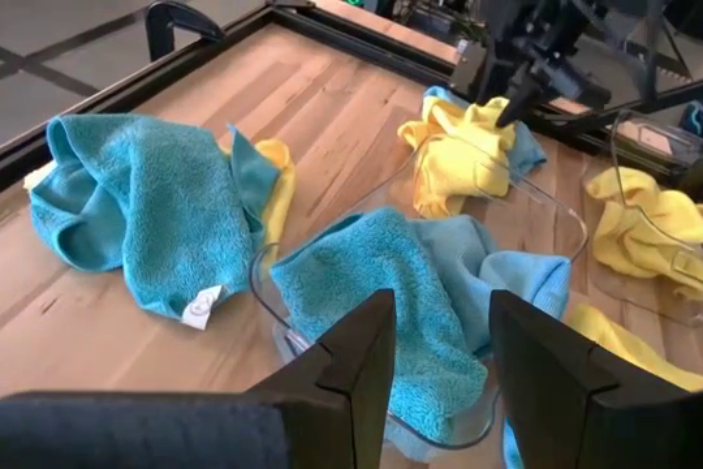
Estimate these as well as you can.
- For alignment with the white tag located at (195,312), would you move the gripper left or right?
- Left
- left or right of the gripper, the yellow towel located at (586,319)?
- Right
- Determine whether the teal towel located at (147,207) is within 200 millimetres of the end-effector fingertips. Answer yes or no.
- No
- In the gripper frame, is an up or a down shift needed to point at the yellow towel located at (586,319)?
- Down
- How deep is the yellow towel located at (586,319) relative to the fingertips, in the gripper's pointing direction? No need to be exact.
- 204 millimetres
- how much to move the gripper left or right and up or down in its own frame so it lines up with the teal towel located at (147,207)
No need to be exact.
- 216 millimetres left, then 34 millimetres down
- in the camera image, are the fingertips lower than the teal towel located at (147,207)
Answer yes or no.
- Yes
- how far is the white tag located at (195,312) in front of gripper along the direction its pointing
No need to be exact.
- 177 millimetres
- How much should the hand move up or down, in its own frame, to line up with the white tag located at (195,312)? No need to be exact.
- 103 millimetres down
